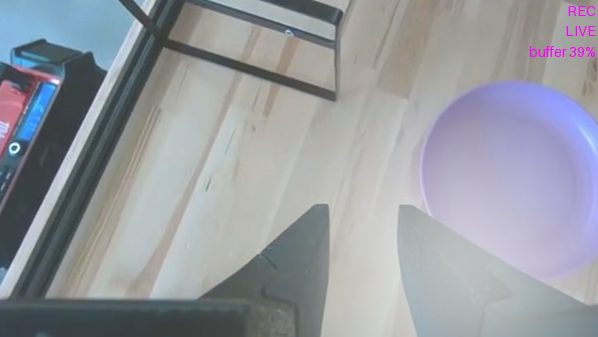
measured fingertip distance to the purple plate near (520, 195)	34.6 centimeters
